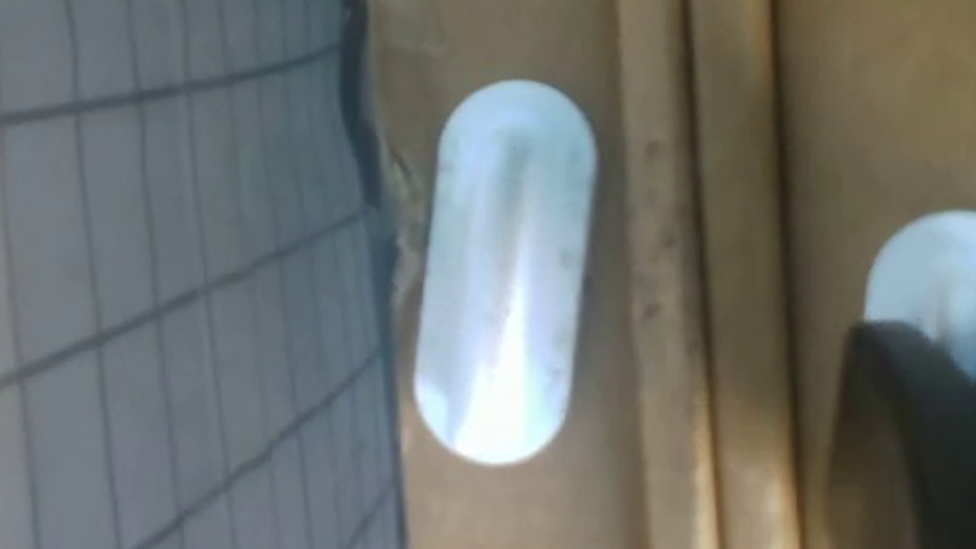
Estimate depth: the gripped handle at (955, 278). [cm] 12.2 centimeters.
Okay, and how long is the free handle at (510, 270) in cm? 4.0 centimeters.
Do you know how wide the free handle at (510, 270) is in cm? 1.6 centimeters.
